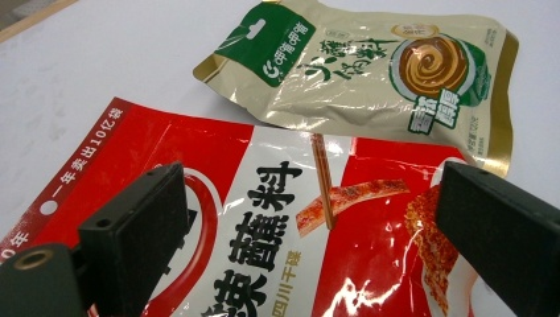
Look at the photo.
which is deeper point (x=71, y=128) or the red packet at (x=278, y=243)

point (x=71, y=128)

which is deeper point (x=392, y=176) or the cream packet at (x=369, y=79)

the cream packet at (x=369, y=79)

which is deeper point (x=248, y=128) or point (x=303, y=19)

point (x=303, y=19)

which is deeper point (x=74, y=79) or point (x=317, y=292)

point (x=74, y=79)

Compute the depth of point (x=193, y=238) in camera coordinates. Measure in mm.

~143 mm

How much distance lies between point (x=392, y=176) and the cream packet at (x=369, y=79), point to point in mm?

~63 mm

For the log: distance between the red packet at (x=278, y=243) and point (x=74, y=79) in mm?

~230 mm

